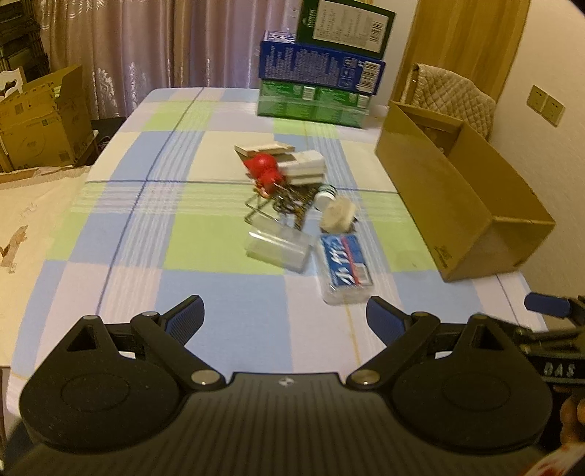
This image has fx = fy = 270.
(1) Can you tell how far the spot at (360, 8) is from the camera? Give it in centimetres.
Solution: 40.6 centimetres
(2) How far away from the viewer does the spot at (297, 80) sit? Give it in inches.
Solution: 21.1 inches
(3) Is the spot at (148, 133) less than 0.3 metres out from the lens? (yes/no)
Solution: no
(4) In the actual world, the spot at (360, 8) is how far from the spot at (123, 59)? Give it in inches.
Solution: 56.6 inches
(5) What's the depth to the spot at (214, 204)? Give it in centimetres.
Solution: 39.1 centimetres
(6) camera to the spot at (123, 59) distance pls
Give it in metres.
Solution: 1.143 metres
